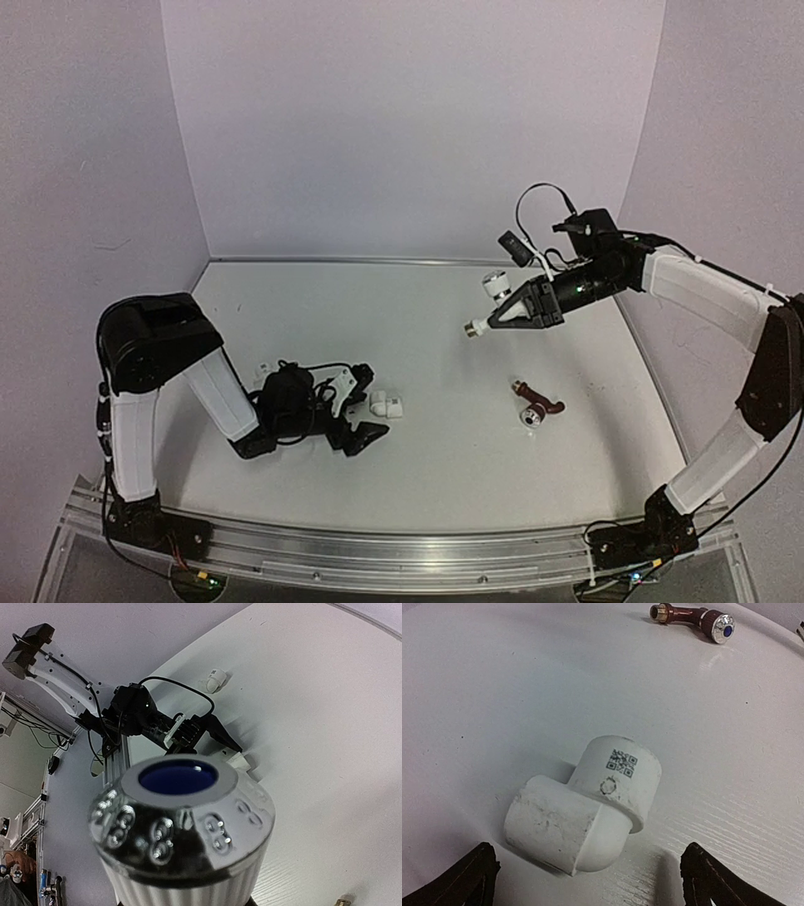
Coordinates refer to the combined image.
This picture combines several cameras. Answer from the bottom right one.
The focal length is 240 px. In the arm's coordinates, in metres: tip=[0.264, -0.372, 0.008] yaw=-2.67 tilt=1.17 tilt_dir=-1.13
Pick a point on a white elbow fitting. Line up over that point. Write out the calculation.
White elbow fitting: pixel (582, 802)
Spot straight below the gripper: (591, 856)
Offset right in the picture ≈ -0.005 m
Offset up in the picture ≈ 0.014 m
Picture right, in the arm's axes = (cos(yaw), sin(yaw)) = (cos(-2.67), sin(-2.67)) = (-0.891, -0.454)
Picture up, in the arm's axes = (-sin(yaw), cos(yaw)) = (0.454, -0.891)
Move = offset right × picture right + offset up × picture up = -0.005 × (-0.891, -0.454) + 0.014 × (0.454, -0.891) = (0.011, -0.010) m
New position = tip + move = (0.264, -0.372) + (0.011, -0.010) = (0.275, -0.382) m
Distance to move = √(0.011² + (-0.010)²) = 0.015 m
Lined up to begin with (within 0.02 m)? 0.015 < 0.02, so yes
